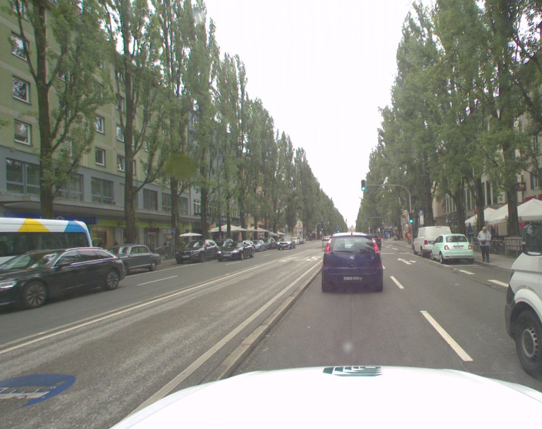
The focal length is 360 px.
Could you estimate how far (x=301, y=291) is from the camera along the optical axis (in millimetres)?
9324

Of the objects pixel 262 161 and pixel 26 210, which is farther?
pixel 262 161

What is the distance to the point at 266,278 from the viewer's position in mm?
12057

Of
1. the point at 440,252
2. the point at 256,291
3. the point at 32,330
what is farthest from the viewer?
the point at 440,252

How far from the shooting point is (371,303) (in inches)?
335

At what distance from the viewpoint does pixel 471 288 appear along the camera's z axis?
861 centimetres

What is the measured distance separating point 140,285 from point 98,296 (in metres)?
2.24

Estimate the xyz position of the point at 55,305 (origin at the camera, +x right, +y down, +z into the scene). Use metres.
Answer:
(-5.40, 2.38, 10.62)

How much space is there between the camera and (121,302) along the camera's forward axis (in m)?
10.2

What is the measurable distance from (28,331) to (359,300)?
247 inches

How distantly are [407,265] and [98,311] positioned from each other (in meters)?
12.5

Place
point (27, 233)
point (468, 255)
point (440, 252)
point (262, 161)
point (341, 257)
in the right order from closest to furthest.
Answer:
point (341, 257)
point (27, 233)
point (468, 255)
point (440, 252)
point (262, 161)

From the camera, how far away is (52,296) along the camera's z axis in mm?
10925

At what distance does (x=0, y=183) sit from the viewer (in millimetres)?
26804

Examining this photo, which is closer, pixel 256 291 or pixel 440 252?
pixel 256 291

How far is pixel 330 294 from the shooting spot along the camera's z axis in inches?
351

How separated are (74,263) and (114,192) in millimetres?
26780

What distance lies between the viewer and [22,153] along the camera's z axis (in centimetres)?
2846

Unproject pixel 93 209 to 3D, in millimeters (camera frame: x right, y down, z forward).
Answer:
(-13567, -265, 32180)

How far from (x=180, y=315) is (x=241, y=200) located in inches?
1947

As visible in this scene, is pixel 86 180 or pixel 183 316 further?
pixel 86 180

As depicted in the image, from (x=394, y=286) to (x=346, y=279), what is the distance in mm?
1863

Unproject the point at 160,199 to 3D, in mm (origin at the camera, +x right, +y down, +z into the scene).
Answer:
(-11918, -1579, 44572)
